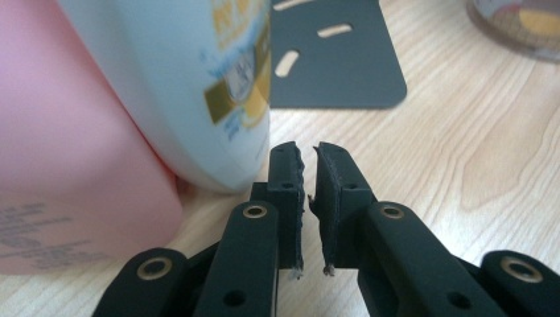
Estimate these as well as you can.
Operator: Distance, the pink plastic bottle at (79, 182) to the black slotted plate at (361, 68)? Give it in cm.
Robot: 15.2 cm.
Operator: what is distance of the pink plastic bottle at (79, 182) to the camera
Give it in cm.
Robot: 6.7 cm.
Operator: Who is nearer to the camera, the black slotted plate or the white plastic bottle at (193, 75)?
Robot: The white plastic bottle.
